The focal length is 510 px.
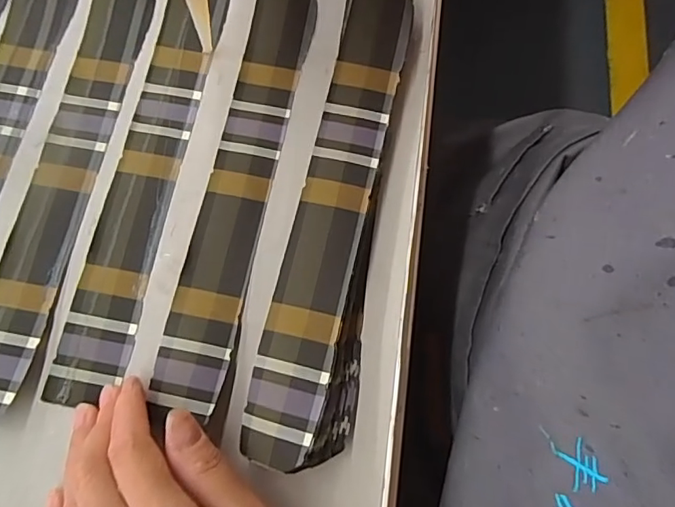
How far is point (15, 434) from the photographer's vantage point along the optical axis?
249mm

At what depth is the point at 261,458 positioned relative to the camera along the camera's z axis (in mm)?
232

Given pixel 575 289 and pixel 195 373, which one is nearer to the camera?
pixel 575 289

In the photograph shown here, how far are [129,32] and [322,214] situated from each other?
0.168m

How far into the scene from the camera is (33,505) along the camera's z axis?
239 mm

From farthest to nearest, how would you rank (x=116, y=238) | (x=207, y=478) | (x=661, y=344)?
(x=116, y=238)
(x=207, y=478)
(x=661, y=344)

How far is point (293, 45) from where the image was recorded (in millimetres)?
298

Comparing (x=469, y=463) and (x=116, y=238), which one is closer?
(x=469, y=463)

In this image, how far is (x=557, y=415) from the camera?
20.8cm

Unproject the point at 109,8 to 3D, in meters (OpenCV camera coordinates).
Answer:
(-0.140, -0.151, 0.298)

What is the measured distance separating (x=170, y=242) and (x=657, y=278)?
22.0 centimetres

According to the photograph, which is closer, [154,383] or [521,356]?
[521,356]

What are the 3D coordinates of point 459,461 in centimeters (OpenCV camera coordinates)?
(5.5, 9.5, 24.9)

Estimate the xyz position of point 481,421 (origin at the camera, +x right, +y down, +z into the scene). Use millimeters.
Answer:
(64, 74, 241)

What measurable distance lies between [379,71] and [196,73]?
10.9cm

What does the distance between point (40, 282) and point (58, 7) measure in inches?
6.70

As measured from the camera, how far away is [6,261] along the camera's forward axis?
0.265m

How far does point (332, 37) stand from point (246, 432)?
225mm

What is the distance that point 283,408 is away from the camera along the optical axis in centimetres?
23.6

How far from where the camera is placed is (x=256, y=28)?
29.9 cm

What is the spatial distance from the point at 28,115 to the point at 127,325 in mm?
139

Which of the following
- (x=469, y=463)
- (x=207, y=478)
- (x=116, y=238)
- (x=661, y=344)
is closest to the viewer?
(x=661, y=344)

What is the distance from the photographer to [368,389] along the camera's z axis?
0.840ft
